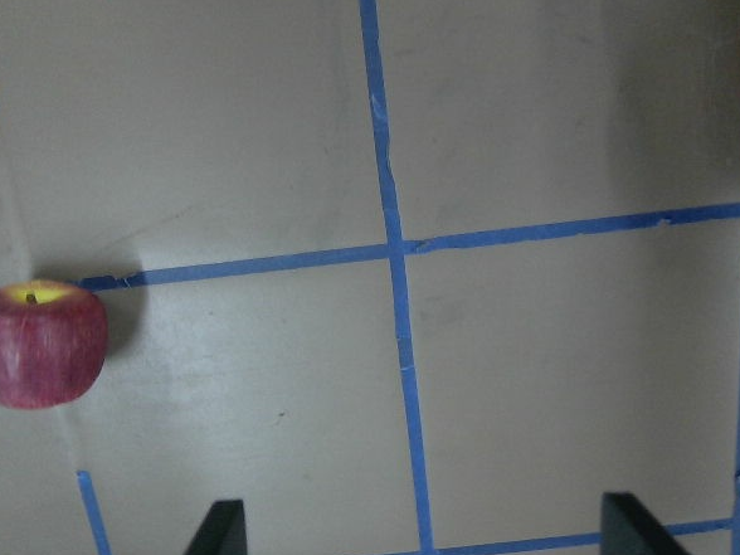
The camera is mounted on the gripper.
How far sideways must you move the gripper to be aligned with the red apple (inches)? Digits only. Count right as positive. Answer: -8.1
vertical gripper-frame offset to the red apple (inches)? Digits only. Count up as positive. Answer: +0.8
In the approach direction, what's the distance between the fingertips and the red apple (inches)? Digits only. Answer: 6.8
